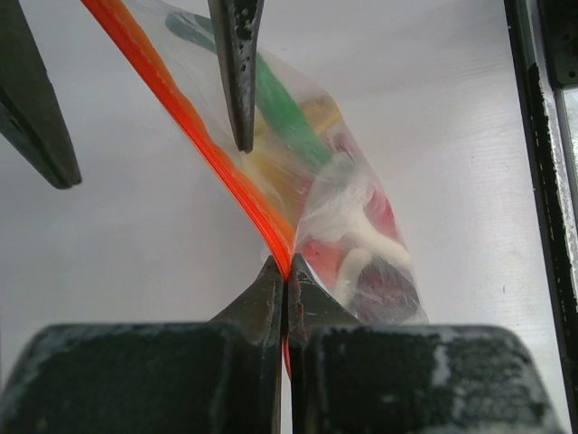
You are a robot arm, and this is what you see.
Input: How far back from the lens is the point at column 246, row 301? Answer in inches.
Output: 3.7 in.
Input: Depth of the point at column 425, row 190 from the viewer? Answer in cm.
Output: 38.9 cm.
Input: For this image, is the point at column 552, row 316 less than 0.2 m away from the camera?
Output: No.
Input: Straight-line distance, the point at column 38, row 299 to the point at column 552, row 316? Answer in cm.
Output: 63.3 cm.
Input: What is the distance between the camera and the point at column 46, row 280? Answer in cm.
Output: 48.3 cm.
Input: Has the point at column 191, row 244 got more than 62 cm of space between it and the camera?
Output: No.
